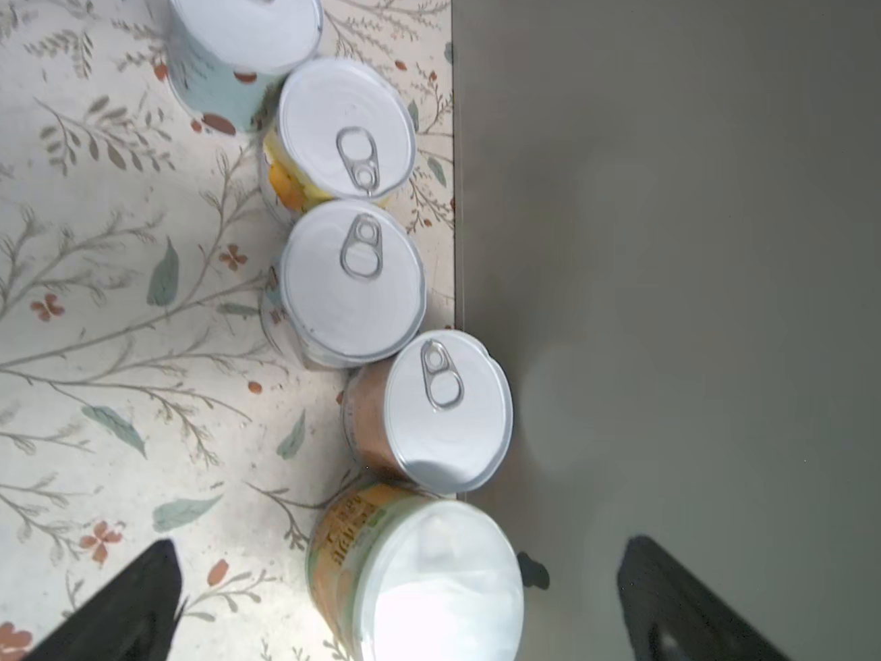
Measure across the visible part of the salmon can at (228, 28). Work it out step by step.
Real size: about 7.3 cm
Endpoints: (170, 29), (322, 27)
Size in the image = sqrt((322 - 170)^2 + (29 - 27)^2) = 152 px
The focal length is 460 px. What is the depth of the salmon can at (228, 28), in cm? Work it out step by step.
Distance from the camera = focal length * real size / size in the image = 460 * 7.3 / 152 = 22.1 cm
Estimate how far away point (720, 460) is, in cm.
15.4
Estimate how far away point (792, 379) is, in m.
0.139
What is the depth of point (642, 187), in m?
0.192
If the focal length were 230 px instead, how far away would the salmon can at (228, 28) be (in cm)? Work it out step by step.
Distance from the camera = focal length * real size / size in the image = 230 * 7.3 / 152 = 11.0 cm
